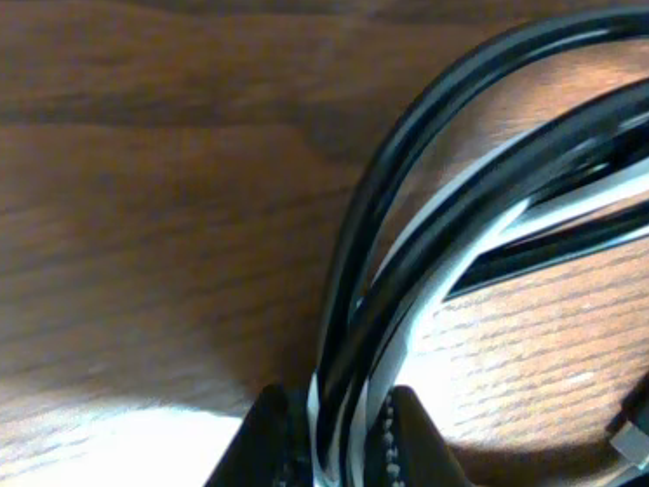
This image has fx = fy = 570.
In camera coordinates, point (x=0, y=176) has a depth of 3 inches.
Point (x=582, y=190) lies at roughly 3 inches from the camera.
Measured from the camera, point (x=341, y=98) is 3 inches away.
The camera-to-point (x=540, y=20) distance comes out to 3 inches.
